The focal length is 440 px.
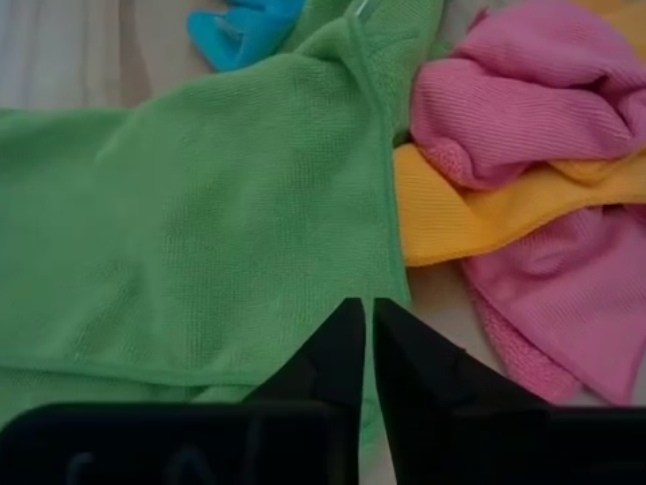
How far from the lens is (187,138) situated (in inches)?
9.07

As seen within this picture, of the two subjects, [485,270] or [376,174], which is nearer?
[376,174]

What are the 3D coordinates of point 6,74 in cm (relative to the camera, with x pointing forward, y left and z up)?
(32.5, 23.3, 12.3)

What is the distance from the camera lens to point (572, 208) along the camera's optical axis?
198 millimetres

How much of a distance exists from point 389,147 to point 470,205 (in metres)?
0.06

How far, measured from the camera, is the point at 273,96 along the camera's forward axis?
21.1 cm

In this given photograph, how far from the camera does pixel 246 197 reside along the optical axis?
21.9cm

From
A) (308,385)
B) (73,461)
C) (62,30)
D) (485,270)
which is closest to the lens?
(73,461)

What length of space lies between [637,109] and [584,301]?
3.63 inches

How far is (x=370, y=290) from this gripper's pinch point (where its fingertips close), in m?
0.08

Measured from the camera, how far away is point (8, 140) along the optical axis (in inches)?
10.80

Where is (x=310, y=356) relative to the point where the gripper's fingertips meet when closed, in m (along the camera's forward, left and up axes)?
(-0.037, 0.015, 0.001)

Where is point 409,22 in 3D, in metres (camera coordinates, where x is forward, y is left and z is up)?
(0.245, -0.049, 0.125)

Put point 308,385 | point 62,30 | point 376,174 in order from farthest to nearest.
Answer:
point 62,30 > point 376,174 > point 308,385

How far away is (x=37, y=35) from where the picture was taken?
349 millimetres

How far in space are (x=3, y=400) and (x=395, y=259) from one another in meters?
0.19

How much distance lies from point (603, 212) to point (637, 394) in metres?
0.09

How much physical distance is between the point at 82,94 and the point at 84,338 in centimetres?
18.5

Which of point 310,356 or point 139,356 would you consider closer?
point 310,356

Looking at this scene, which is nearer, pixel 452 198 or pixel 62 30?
pixel 452 198

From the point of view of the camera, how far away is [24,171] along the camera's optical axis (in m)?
0.27

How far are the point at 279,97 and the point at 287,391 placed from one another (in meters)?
0.17

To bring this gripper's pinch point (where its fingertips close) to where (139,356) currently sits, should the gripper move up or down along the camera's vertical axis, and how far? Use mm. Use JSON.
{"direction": "down", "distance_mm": 35}

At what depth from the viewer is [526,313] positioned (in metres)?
0.21

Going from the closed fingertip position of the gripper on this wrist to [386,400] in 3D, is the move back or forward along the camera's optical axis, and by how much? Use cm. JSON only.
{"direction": "back", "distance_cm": 2.1}

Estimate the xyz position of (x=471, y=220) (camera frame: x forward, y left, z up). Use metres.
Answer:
(0.213, -0.074, 0.011)

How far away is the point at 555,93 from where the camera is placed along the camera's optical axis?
21.0cm
